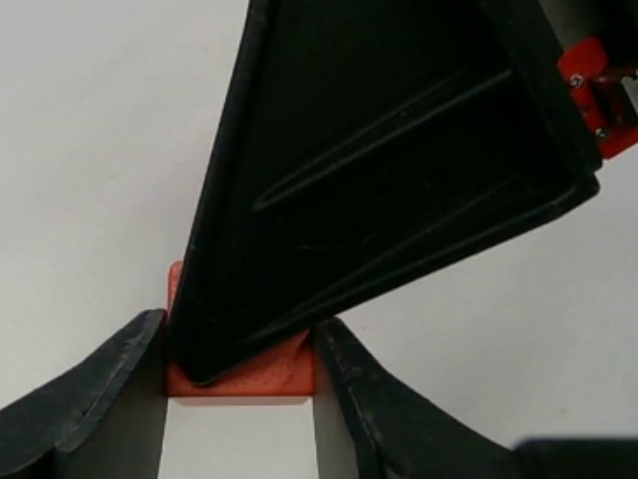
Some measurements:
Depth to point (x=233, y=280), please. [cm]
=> 12.3 cm
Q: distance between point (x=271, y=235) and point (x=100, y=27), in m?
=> 0.509 m
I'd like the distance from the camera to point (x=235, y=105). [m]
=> 0.113 m
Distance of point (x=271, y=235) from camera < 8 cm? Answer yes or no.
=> No
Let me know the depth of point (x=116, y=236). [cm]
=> 45.3 cm
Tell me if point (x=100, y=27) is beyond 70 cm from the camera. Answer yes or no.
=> No
